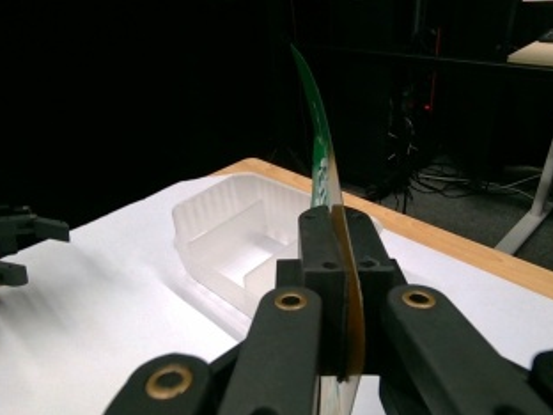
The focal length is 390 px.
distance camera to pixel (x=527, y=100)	1800 millimeters
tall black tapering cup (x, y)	not in the image
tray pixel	(x=229, y=238)
